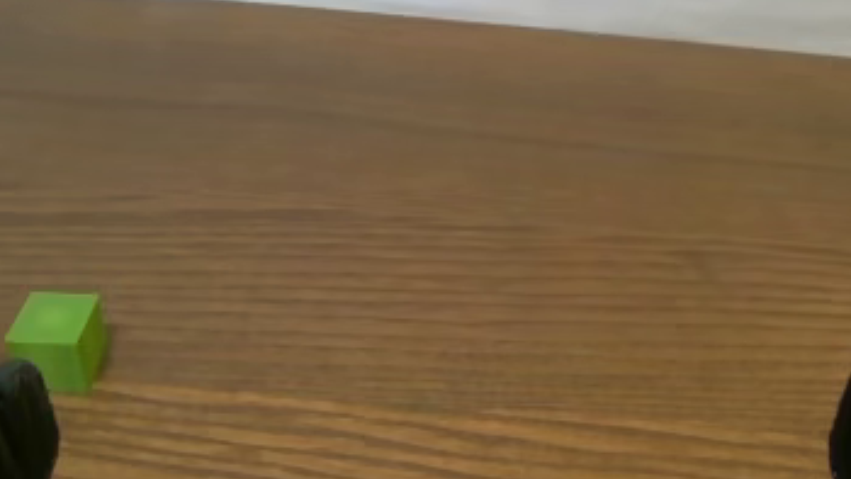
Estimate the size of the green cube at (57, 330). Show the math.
Physical size ≈ 3.7 cm
Edges: (53, 390), (60, 293)
Size in the image = √((60 − 53)² + (390 − 293)²) = 97 px
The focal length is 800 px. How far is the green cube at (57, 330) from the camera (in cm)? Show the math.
Distance = focal length × physical size / size in the image = 800 × 3.7 / 97 = 30.5 cm
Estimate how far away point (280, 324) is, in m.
0.346
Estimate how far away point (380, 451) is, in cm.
29.4
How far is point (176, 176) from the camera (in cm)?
43.0
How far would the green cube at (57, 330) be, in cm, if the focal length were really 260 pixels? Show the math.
Distance = focal length × physical size / size in the image = 260 × 3.7 / 97 = 9.9 cm
